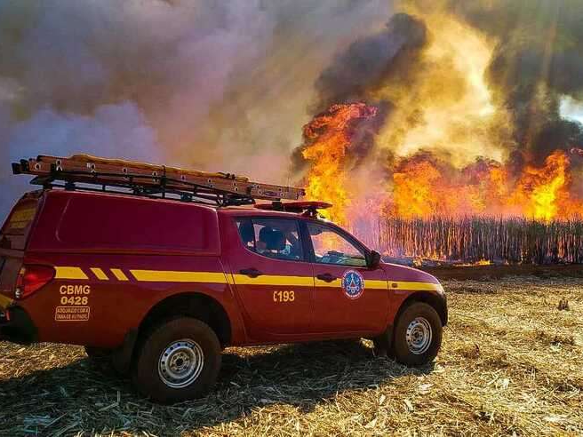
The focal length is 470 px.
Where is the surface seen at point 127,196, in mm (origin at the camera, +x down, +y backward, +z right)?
(-214, -4651, -1612)

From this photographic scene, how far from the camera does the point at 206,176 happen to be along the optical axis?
5.92 metres

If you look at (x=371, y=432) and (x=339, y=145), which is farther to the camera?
(x=339, y=145)

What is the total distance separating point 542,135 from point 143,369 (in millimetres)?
39303

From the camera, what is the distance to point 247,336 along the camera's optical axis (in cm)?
499

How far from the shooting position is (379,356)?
6153 mm

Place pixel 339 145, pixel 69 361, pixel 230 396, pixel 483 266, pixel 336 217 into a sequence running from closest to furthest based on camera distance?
pixel 230 396 → pixel 69 361 → pixel 483 266 → pixel 336 217 → pixel 339 145

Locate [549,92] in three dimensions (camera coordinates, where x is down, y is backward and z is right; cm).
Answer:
(-1043, -3835, 2143)

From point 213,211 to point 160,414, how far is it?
2061 millimetres

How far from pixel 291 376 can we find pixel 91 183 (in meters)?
3.14

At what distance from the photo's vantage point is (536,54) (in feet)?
129

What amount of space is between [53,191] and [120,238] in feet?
2.36

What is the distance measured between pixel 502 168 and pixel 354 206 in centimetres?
1769

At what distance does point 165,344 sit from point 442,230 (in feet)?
58.6

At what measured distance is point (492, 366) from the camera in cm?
593

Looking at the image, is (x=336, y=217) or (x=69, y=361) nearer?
(x=69, y=361)

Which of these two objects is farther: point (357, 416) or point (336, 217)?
point (336, 217)

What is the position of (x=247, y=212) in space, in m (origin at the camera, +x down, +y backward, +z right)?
(-0.07, -5.32, -0.50)

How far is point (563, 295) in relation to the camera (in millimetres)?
12023

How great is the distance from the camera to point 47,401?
4.52 meters

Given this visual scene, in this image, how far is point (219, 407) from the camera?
4511 mm

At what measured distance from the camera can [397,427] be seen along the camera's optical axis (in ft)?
13.7

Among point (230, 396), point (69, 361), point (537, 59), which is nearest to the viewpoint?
point (230, 396)
